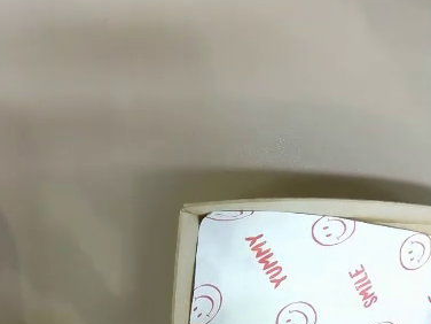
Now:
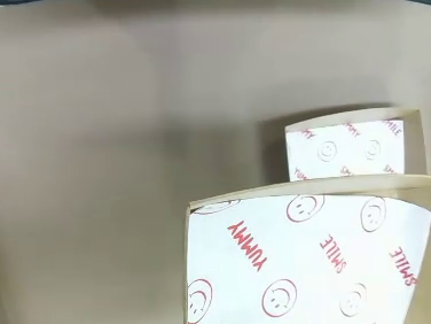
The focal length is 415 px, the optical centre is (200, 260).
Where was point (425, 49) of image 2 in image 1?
out of view
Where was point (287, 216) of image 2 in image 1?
moved
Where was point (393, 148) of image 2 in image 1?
out of view
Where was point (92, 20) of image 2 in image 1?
out of view
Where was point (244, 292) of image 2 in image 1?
moved
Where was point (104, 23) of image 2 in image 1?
out of view
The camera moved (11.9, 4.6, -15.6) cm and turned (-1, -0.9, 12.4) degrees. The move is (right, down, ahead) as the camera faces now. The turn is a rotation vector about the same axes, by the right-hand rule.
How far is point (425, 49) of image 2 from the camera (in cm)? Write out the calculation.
Same point in image 1: out of view, so can't triangulate
Estimated depth ≈ 31.7 cm
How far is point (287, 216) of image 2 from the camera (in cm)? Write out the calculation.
Same point in image 1: it moved, so can't triangulate
Estimated depth ≈ 13.5 cm
